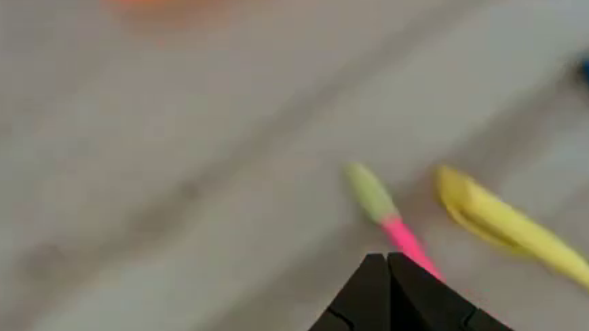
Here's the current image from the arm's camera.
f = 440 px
At which pixel can you see the yellow highlighter, and how far away, in centimeters? Return JSON. -> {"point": [542, 251], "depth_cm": 16.9}
Find a pink pen and give the pixel. Return JSON. -> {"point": [383, 206]}
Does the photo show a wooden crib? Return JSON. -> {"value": false}
